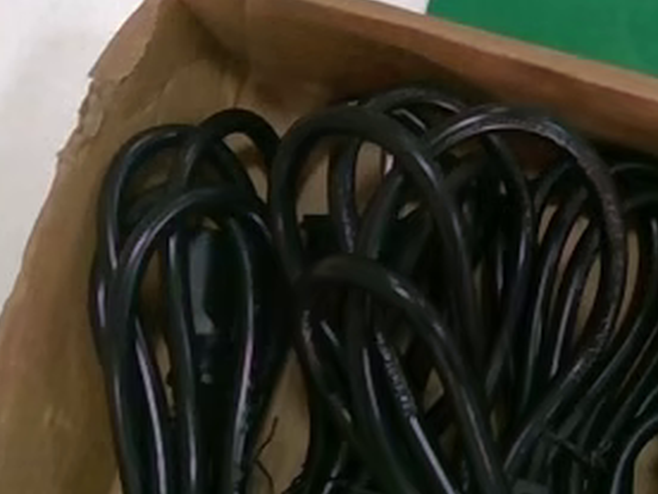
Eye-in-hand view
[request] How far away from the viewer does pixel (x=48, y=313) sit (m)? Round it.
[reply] Approx. 0.22 metres
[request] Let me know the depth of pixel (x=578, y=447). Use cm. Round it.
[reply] Approx. 23 centimetres
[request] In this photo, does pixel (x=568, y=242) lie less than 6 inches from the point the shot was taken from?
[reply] No
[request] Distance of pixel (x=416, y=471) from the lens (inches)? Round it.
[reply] Approx. 8 inches
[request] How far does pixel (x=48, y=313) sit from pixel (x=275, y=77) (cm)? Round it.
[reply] Approx. 9 centimetres
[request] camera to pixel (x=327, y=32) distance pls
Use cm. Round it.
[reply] Approx. 23 centimetres
